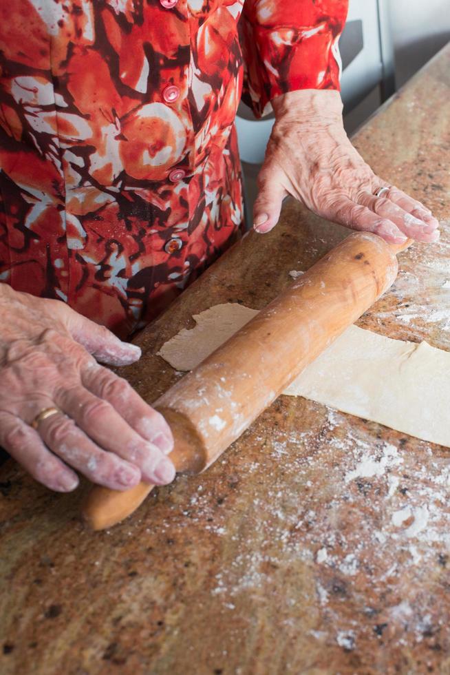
[request] Find the true width of the wooden rolling pin at pixel (259, 362). Use a full sentence.
[reply] Measured across, the wooden rolling pin at pixel (259, 362) comes to 5.8 cm.
[request] At what distance from the camera does the wooden rolling pin at pixel (259, 362) appear? Use a full sentence.
[reply] The wooden rolling pin at pixel (259, 362) is at a depth of 76.7 cm.
